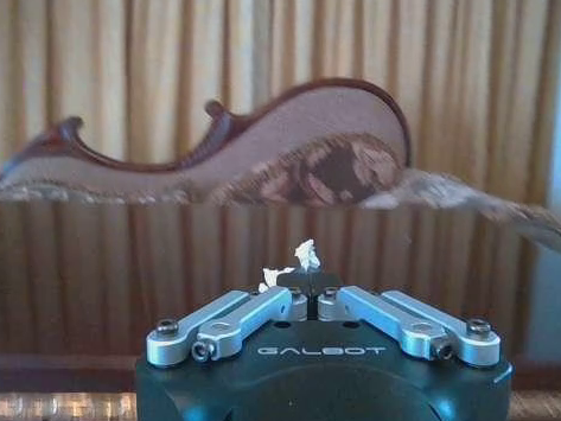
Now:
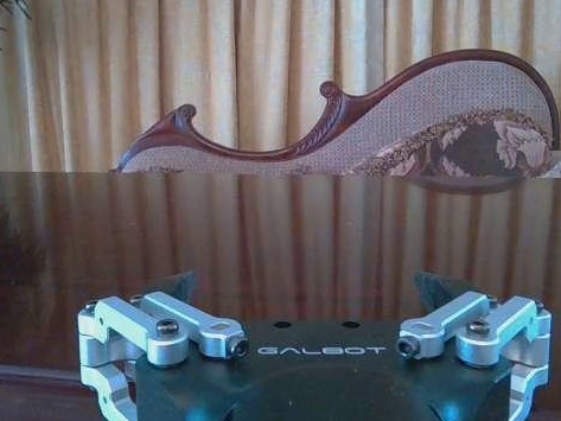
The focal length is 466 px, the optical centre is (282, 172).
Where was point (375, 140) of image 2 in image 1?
[253, 157]
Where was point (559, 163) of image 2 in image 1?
[405, 181]
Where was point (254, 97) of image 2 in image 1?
[145, 109]
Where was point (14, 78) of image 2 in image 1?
out of view
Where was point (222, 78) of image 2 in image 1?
[113, 89]
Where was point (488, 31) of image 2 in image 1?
[360, 58]
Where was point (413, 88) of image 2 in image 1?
[289, 110]
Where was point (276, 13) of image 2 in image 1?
[168, 29]
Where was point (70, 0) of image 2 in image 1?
out of view
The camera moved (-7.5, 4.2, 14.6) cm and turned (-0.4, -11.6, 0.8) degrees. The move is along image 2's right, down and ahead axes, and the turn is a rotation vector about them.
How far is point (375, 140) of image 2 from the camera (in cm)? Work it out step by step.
Match in image 1: (253, 157)
Lens distortion: small
Corrected for the turn = (253, 157) rotated by (0.4, 11.6, -0.8) degrees = (348, 153)
Disparity in x = 348 - 375 = -27 px
Pixels from centre = 348 - 282 = 66 px
Depth = (focal length * move right - pixels from centre * move ahead) / disparity = (466 * (-7.5) - 66 * 14.6) / (-27) = (-3495 - 963.6) / (-27) = -4458.6 / (-27) = 165.1 cm
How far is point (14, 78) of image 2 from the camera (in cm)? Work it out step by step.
Match in image 1: out of view, so can't triangulate
Depth by eye ≈ 245.9 cm
